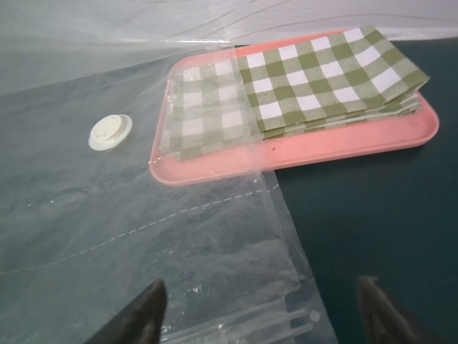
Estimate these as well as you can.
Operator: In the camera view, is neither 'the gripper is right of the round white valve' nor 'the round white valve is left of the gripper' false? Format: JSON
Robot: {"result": "yes"}
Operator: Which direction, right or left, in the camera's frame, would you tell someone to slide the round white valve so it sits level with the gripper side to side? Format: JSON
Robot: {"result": "right"}
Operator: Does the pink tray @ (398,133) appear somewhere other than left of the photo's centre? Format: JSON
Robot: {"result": "yes"}
